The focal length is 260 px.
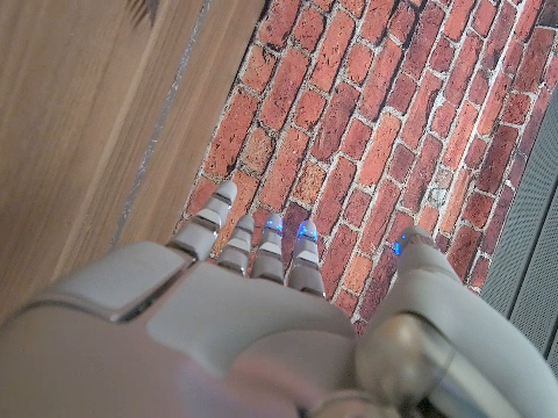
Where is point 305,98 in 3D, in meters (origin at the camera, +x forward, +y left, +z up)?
(0.606, -0.063, 0.238)

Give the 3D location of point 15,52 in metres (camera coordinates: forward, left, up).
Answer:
(0.141, 0.131, 0.072)

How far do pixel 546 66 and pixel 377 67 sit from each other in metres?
0.517

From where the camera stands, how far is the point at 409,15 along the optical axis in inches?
25.23

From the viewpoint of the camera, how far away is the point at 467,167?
0.683m

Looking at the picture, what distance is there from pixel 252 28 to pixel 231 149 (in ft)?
0.819

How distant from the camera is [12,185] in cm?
16.6

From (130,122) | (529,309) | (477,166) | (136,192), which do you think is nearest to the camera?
(130,122)

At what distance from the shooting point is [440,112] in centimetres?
66.2

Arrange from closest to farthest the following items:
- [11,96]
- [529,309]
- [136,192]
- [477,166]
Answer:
[11,96] < [136,192] < [477,166] < [529,309]

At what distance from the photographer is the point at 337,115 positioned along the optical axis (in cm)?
61.8

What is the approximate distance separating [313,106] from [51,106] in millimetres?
518

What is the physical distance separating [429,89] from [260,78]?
0.434 meters

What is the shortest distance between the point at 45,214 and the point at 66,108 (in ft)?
0.242

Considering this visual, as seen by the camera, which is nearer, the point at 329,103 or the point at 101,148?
the point at 101,148

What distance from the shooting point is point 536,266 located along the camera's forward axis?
46.67 inches

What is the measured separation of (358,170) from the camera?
0.629 metres

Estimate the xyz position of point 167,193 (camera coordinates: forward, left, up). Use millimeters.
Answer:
(442, 182, 23)

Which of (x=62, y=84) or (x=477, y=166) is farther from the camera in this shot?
(x=477, y=166)

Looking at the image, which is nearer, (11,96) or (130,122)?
(11,96)

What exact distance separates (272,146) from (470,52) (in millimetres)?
588

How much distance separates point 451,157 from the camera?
67.1 centimetres

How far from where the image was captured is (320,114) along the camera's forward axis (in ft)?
2.008
